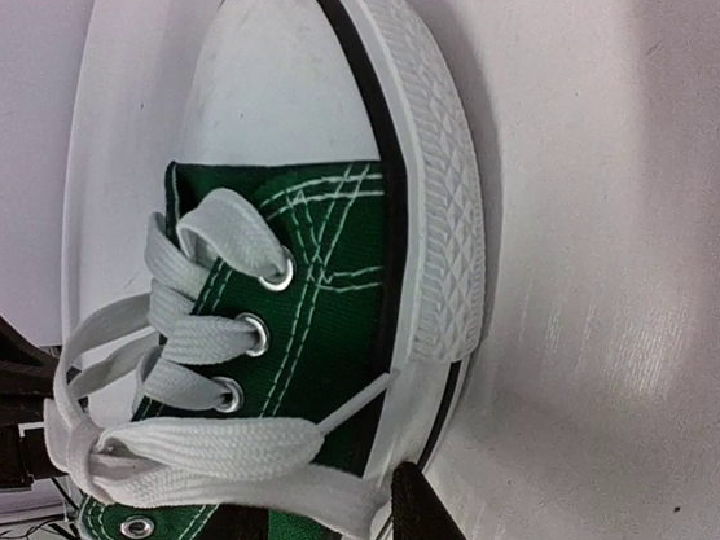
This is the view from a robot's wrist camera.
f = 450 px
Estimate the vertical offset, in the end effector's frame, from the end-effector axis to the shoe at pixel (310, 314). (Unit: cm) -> 4 up
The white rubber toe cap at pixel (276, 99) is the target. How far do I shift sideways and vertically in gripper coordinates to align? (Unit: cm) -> 1 left, 8 up
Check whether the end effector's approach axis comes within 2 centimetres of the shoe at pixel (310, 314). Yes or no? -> no
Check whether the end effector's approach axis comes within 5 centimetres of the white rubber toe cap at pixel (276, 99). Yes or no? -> no
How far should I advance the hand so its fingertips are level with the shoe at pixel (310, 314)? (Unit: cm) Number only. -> 1
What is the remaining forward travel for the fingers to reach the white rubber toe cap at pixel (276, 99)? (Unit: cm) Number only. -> 3
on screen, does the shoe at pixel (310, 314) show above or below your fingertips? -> above
